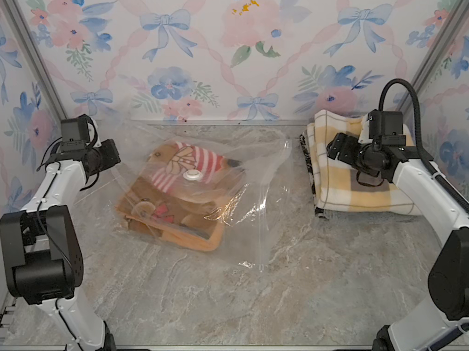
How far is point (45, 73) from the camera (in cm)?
108.7
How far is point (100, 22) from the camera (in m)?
0.98
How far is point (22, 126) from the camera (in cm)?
101.1
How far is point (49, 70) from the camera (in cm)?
109.6
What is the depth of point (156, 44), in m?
1.04
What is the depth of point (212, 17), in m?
0.97
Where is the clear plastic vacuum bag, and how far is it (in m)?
(215, 193), 0.849 m
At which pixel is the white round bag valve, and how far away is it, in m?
(188, 175), 0.925 m
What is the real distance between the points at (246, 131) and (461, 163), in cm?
63.5
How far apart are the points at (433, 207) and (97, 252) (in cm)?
78.5
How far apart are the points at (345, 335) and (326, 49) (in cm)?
78.8
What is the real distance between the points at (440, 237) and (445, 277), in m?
0.06
